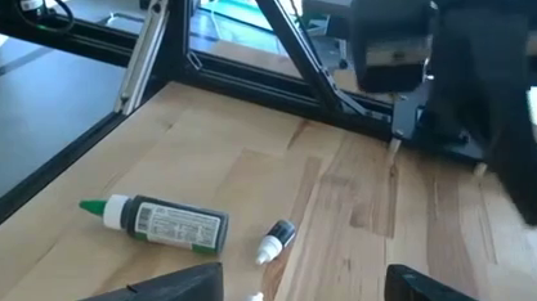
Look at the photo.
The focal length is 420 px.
Question: Would you be wrong to say the green tube is in neither the centre nor the right of the picture?
Answer: no

Question: If the photo were flipped horizontally, which side would the green tube be on, left or right?
Answer: right

